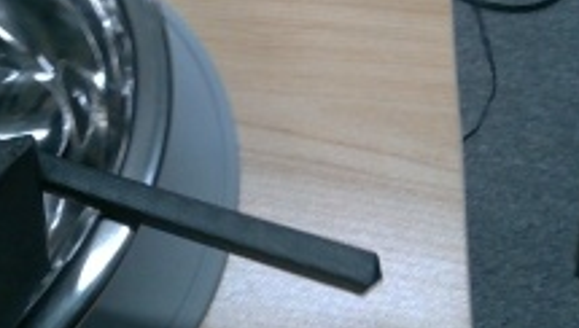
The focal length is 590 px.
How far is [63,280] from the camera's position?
0.297ft

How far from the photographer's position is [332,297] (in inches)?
5.79

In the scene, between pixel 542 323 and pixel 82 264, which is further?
pixel 542 323

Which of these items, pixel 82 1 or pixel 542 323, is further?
pixel 542 323

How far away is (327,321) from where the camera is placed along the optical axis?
145mm

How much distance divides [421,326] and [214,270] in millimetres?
52

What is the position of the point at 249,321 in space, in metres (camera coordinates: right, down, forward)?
(-0.010, 0.038, 0.143)

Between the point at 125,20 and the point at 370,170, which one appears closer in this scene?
the point at 125,20

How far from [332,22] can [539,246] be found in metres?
0.768

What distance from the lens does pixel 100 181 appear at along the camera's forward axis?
0.087m

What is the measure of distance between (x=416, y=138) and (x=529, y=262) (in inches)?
29.52

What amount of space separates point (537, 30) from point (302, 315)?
99.7cm

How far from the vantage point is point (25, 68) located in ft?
0.472

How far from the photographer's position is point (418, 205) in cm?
16.0

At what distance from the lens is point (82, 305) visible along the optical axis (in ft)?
0.295

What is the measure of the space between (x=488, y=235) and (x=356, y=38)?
0.733 m

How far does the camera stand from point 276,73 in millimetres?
172

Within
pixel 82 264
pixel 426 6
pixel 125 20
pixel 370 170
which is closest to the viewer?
pixel 82 264

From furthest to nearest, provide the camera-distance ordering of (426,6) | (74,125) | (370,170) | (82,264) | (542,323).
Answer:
(542,323) → (426,6) → (370,170) → (74,125) → (82,264)

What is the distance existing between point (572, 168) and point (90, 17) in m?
0.912

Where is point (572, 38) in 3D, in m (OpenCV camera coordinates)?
(0.480, -0.215, 1.009)

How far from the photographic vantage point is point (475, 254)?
2.752 ft

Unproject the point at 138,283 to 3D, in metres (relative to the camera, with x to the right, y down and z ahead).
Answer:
(-0.036, 0.029, 0.140)
